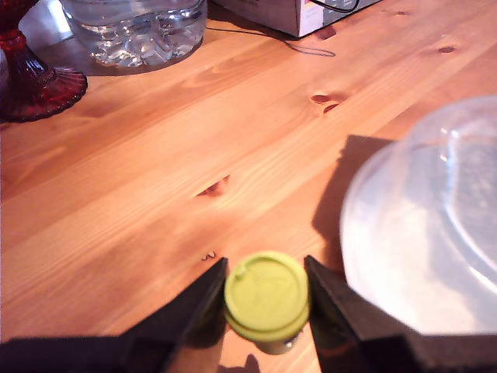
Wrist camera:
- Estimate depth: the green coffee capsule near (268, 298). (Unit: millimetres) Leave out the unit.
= 108
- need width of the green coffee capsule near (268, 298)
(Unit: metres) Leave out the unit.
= 0.028
